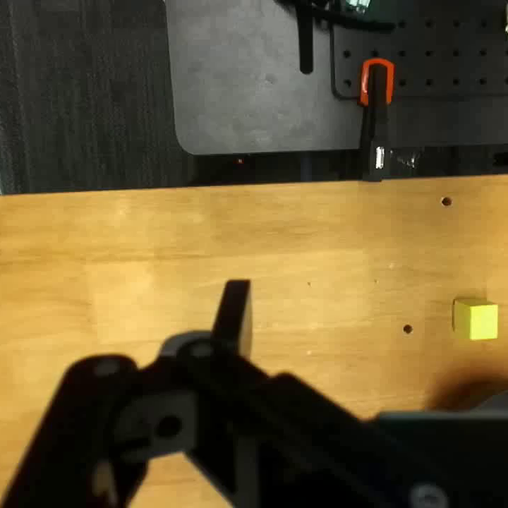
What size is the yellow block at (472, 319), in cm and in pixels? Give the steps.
Physical span ~ 4.1 cm
Edges: (454, 319), (497, 319)
Apparent span = 497 - 454 = 43 px
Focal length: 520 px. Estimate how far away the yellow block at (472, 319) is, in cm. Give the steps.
Depth = focal length * physical span / apparent span = 520 * 4.1 / 43 = 49.6 cm
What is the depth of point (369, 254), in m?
0.504
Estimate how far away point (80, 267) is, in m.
0.484
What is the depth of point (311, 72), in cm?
47.1
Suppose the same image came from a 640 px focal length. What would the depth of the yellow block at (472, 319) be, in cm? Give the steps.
Depth = focal length * physical span / apparent span = 640 * 4.1 / 43 = 61.0 cm
